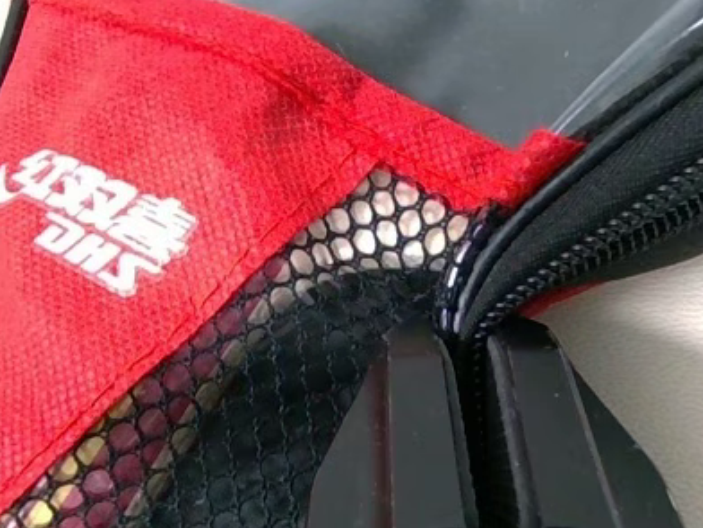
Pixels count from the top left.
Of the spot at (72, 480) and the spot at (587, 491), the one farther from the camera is the spot at (72, 480).
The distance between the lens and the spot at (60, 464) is four inches.
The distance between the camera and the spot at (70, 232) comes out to four inches.
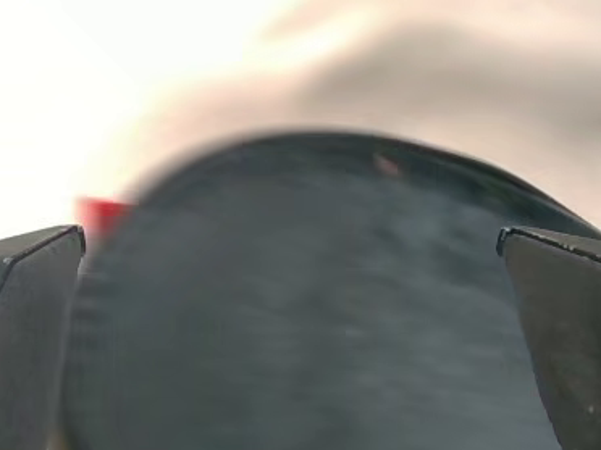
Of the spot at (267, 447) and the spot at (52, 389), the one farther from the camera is the spot at (267, 447).
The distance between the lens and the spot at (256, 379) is eight inches.
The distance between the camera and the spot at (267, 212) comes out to ten inches.
